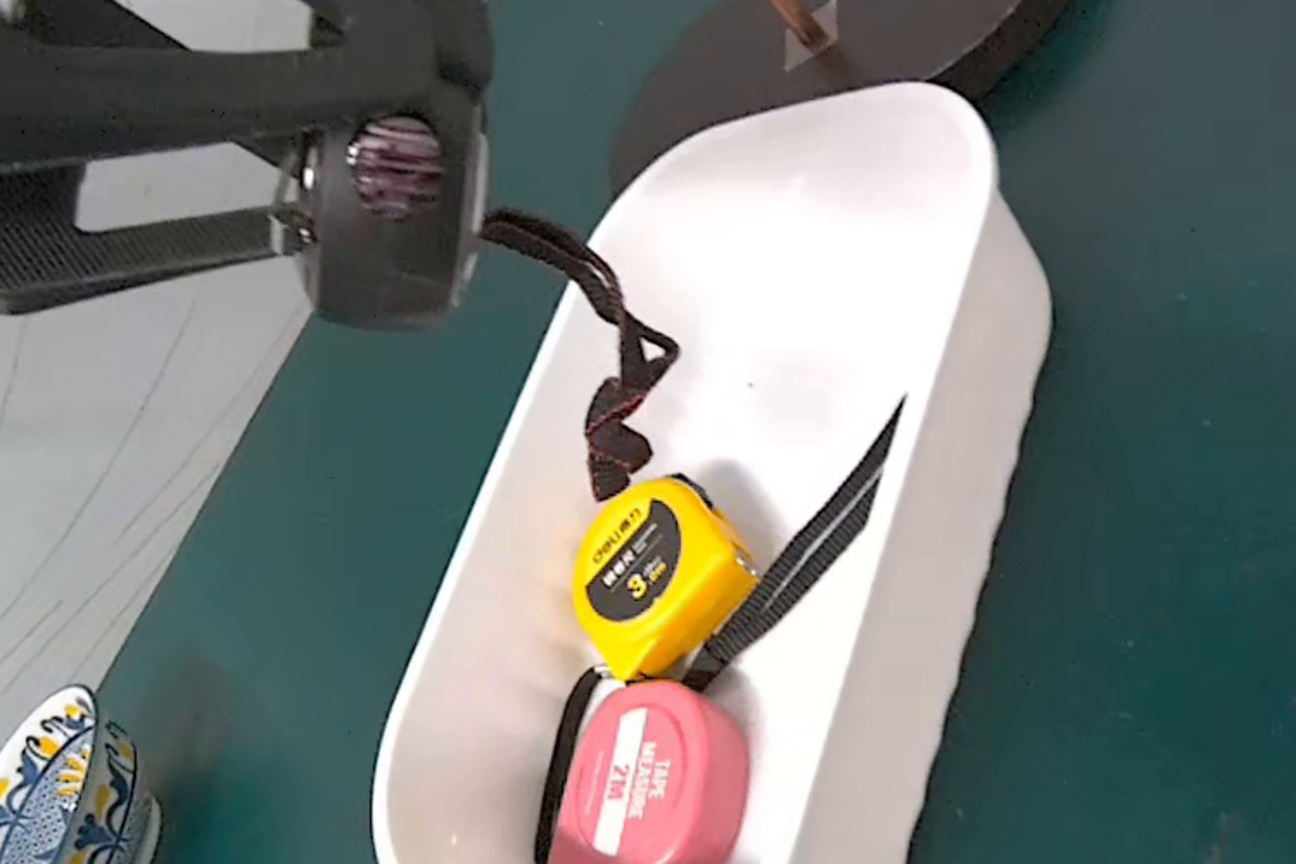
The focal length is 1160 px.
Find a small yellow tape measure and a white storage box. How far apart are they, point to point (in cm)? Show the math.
Small yellow tape measure: at (667, 578), depth: about 36.4 cm
White storage box: at (818, 246), depth: about 41.4 cm
Gap in the image plane: about 11.8 cm
Depth gap = 41.4 - 36.4 = 5.0 cm
Straight-line distance = sqrt(gap in the image plane^2 + depth gap^2) = sqrt(11.8^2 + 5.0^2) = 12.8 cm
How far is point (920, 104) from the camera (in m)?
0.327
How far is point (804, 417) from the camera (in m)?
0.399
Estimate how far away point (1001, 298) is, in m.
0.305
